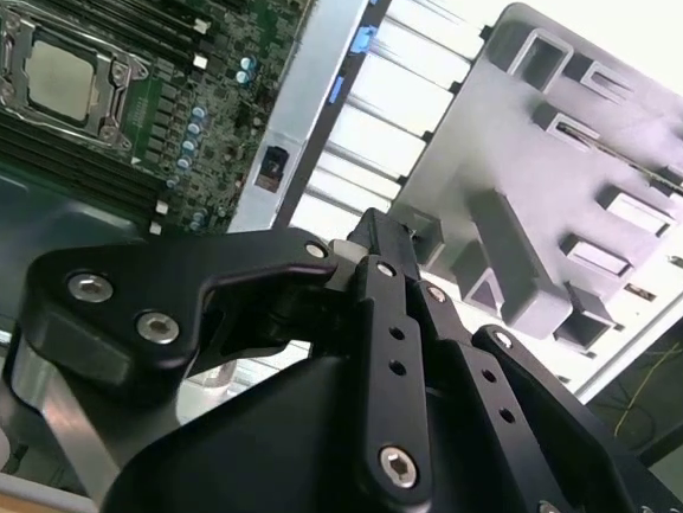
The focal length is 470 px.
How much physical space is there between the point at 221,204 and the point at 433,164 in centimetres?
16.8

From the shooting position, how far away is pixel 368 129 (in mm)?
352

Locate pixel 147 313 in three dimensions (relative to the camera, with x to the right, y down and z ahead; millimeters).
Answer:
(-31, 9, 75)

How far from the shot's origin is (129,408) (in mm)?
72

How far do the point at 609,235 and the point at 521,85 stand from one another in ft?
0.486

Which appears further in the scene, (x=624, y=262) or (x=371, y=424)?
(x=624, y=262)

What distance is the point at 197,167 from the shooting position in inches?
14.01

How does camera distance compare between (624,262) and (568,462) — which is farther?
(624,262)

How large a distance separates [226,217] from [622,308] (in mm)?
364

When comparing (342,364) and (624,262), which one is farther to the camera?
(624,262)

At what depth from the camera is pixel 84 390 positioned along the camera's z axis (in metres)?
0.071

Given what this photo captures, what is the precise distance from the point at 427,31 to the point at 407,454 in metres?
0.311

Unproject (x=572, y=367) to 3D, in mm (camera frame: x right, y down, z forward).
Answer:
(234, 113, 468)

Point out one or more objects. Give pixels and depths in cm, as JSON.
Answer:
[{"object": "socket", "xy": [60, 76], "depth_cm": 31.8}, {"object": "tray", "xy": [493, 122], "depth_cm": 34.0}]

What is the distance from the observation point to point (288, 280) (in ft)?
0.354

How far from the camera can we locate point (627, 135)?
1.107ft

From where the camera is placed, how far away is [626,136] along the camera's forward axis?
1.108ft

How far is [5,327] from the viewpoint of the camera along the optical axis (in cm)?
25.4
